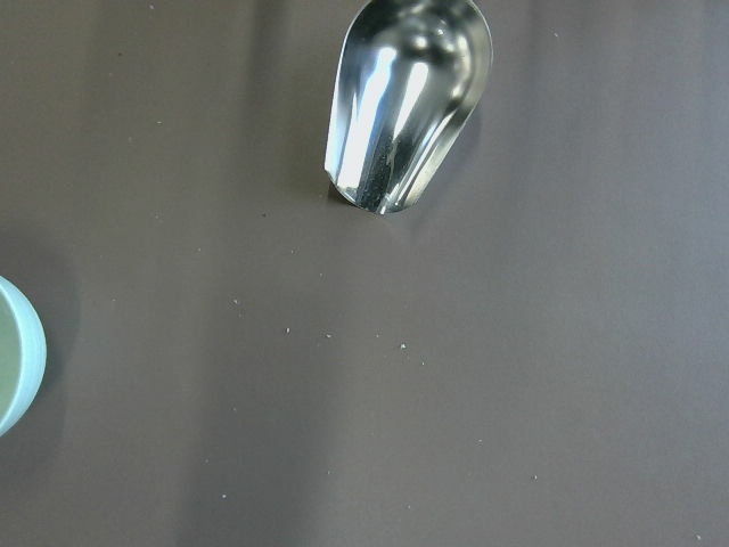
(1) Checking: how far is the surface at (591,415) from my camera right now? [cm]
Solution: about 34.9 cm
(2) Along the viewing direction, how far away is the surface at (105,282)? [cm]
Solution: about 38.1 cm
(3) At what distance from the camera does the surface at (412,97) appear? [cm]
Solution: about 35.4 cm
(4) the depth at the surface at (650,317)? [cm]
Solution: about 35.1 cm
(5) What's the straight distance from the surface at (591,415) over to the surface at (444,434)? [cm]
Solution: about 9.8 cm
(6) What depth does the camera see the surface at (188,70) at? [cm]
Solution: about 39.1 cm
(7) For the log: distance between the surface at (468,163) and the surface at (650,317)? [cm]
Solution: about 16.0 cm
